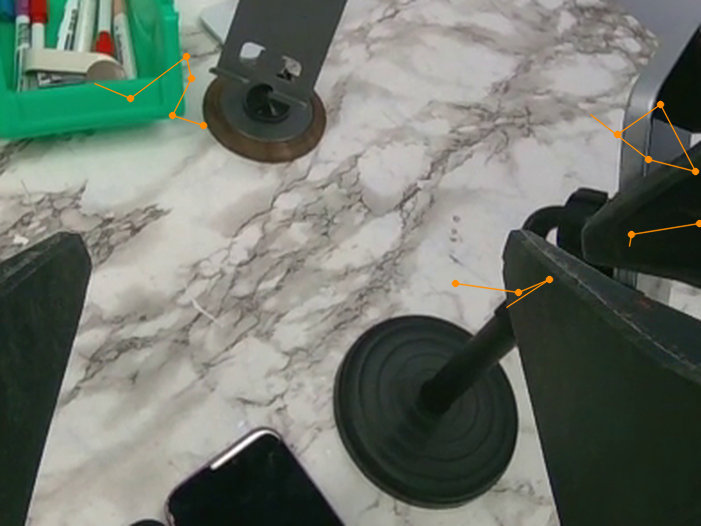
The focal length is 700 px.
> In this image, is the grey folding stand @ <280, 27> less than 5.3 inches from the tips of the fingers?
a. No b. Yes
a.
